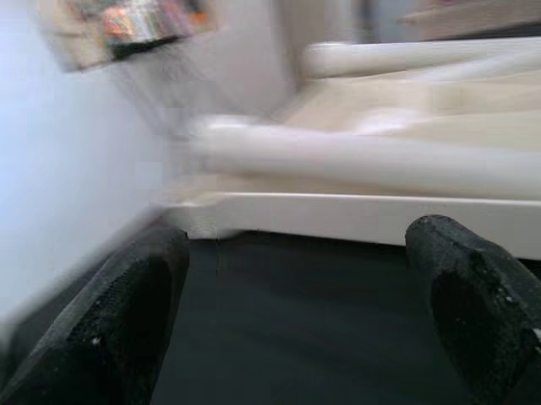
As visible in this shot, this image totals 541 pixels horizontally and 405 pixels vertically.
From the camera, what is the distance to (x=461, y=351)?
73mm

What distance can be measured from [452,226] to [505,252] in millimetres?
14

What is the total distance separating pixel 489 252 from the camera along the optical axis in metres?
0.070

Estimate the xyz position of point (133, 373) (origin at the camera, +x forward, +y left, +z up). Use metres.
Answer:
(0.067, 0.027, -0.034)

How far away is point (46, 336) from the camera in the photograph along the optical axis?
0.198 ft

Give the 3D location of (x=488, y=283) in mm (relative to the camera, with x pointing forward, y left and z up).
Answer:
(65, -42, -16)

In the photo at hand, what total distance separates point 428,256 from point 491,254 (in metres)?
0.017

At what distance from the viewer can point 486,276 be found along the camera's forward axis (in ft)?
0.215

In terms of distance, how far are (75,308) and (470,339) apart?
0.254 feet

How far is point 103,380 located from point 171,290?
0.025 m

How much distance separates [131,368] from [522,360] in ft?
0.233

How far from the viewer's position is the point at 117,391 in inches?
2.47

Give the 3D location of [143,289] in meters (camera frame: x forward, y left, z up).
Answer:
(0.070, 0.026, -0.019)

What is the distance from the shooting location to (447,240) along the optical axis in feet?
0.258

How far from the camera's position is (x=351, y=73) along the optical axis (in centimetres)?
38.8

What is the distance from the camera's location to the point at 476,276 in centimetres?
6.7

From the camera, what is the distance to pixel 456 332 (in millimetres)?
75

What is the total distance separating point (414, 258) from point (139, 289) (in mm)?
72
